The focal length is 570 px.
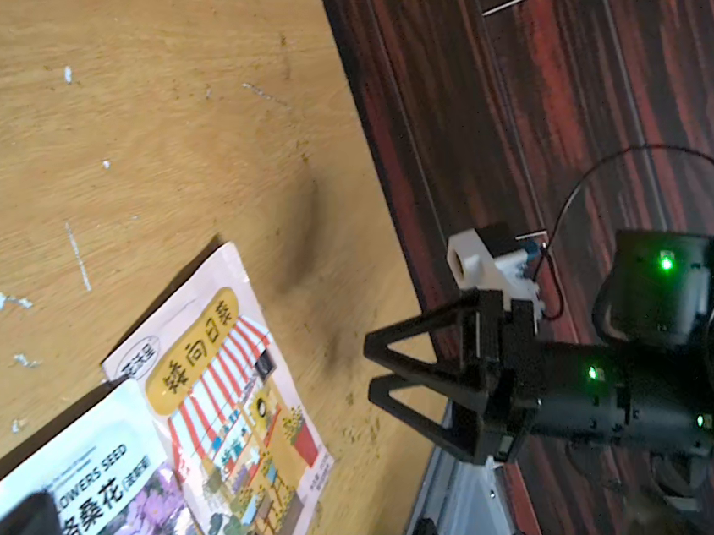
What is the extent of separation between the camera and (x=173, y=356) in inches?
12.01

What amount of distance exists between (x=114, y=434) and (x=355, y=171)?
0.362 metres

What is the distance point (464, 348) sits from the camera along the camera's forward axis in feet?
1.116

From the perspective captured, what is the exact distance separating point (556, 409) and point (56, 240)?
27.7 cm

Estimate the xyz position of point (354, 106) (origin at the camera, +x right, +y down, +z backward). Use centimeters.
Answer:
(-0.3, -16.3, -59.3)

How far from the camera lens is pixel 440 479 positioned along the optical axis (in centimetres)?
59.3

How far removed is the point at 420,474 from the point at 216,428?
0.298 meters

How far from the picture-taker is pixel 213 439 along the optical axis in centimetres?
32.5

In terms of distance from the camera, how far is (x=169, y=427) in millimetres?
296

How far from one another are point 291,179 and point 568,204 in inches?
12.11

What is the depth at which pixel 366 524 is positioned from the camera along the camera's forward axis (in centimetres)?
46.1

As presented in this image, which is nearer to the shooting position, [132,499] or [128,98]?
[132,499]

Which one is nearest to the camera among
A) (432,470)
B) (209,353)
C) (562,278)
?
(209,353)

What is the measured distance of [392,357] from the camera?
353mm

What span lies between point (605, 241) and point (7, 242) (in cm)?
55.1

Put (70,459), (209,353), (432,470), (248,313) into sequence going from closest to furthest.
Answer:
(70,459) < (209,353) < (248,313) < (432,470)

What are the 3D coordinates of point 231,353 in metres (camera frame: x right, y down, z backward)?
(-0.077, 0.047, -0.349)

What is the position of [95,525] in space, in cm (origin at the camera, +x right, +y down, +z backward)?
(-11.1, 10.0, -24.9)

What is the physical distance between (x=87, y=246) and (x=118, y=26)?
12.6 cm

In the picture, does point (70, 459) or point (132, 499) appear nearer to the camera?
point (70, 459)

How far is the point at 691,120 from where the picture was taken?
0.543 meters

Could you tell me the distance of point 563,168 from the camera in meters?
0.596

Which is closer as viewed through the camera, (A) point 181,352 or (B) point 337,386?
(A) point 181,352
